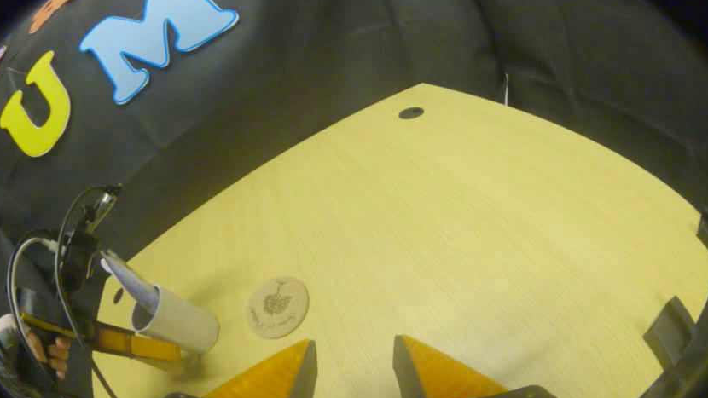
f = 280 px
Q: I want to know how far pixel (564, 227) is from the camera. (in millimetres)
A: 212
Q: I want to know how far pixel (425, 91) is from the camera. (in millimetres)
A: 587
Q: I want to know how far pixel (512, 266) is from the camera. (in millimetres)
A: 211
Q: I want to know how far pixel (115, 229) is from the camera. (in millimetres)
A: 536
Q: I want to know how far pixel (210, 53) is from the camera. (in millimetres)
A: 429
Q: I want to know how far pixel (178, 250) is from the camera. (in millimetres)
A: 488
